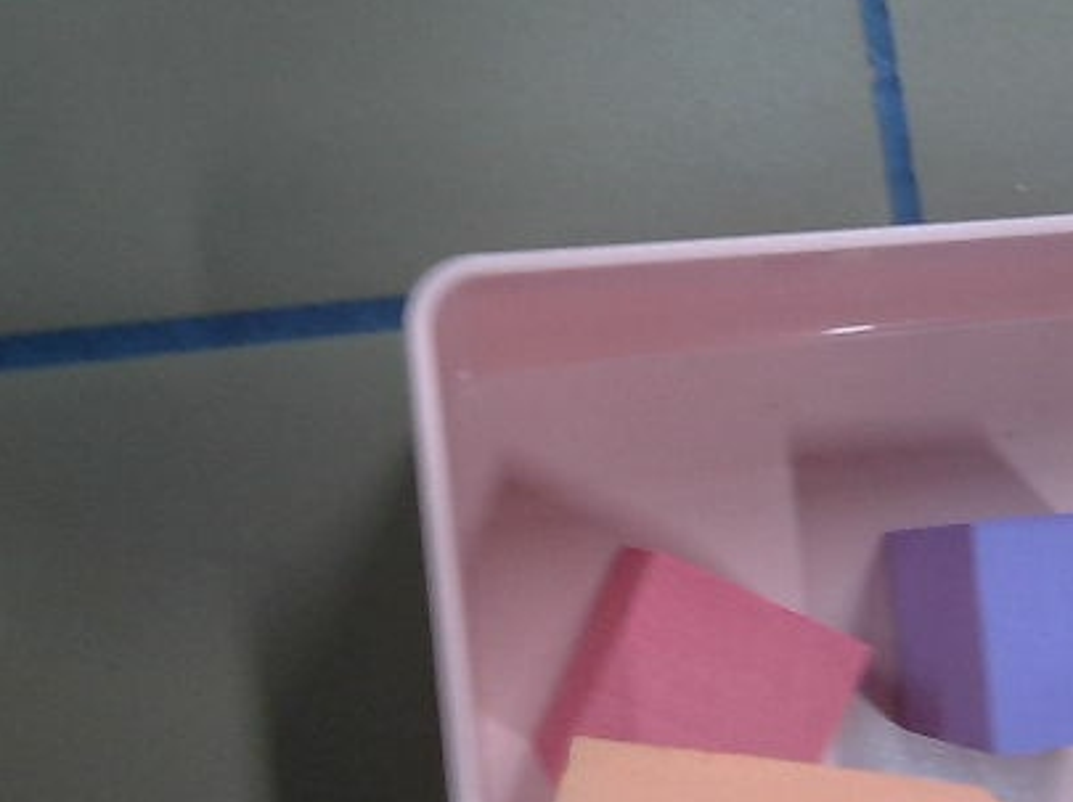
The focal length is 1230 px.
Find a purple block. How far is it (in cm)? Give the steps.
Pixel: (1039, 623)
Edge pixels: (1028, 516), (1054, 748)
Size in pixels = √((1054 - 1028)² + (748 - 516)²) = 233 px
True size ≈ 6.1 cm
Depth = focal length · true size / size in pixels = 1230 · 6.1 / 233 = 32.2 cm
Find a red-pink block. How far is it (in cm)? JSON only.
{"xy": [692, 663], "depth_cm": 30.4}
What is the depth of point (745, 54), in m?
0.383
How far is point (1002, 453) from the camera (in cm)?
39.0
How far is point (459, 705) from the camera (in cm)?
25.7
